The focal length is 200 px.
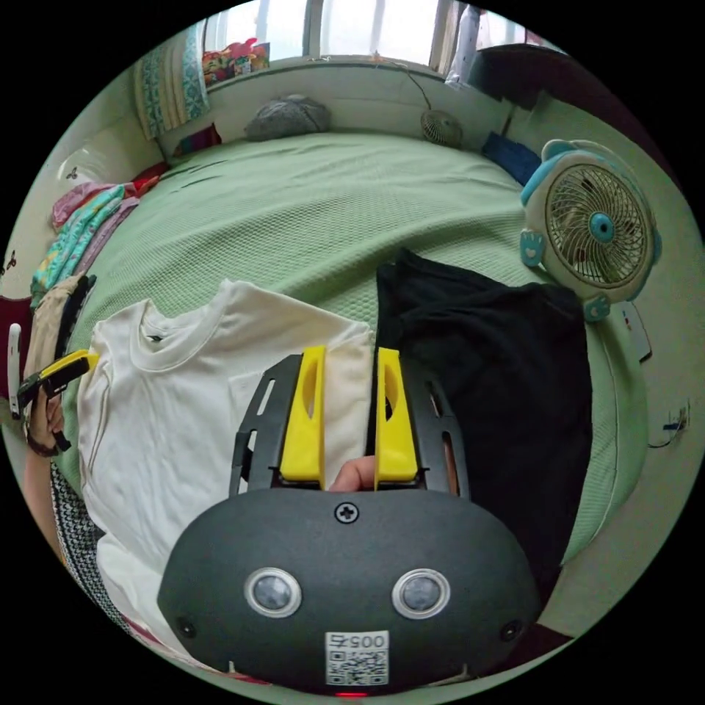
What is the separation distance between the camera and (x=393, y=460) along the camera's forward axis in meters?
0.06

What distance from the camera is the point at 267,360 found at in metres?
0.16

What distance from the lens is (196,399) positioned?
0.477 feet

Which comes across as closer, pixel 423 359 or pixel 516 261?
pixel 423 359

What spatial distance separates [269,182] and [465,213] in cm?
38.4

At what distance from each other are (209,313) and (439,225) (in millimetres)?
277

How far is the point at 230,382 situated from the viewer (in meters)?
0.15

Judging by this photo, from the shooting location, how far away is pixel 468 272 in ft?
0.59

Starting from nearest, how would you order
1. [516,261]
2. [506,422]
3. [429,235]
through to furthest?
[506,422], [429,235], [516,261]

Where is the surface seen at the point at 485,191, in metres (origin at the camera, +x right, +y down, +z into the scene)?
(0.332, -0.417, 0.353)

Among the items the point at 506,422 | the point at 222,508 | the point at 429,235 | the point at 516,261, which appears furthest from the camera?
the point at 516,261

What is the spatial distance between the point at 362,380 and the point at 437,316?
0.08 m

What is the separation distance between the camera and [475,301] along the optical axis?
166 mm

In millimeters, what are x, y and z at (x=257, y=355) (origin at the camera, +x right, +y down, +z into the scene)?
(-82, 0, 161)

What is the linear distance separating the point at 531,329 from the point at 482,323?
0.07 metres

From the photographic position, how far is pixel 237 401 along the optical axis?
0.484 ft

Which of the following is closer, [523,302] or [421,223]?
[523,302]

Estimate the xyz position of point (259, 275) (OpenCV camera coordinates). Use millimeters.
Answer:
(-108, -90, 206)

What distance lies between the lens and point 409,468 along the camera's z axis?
0.06 m

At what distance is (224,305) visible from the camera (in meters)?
0.16

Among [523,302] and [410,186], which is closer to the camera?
[523,302]

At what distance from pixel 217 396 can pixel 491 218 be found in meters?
0.44

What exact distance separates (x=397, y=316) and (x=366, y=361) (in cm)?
4.5
